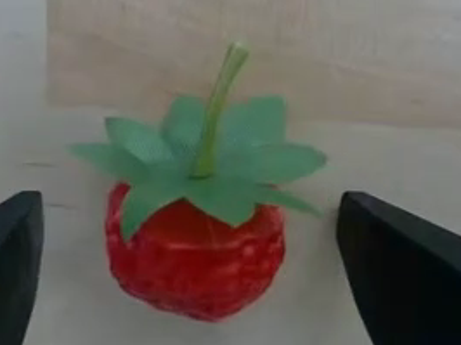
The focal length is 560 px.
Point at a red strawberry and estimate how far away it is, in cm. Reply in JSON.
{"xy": [196, 252], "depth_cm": 8.6}
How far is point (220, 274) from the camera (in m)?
0.086
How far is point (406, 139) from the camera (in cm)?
10.4
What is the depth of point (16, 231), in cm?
8.7
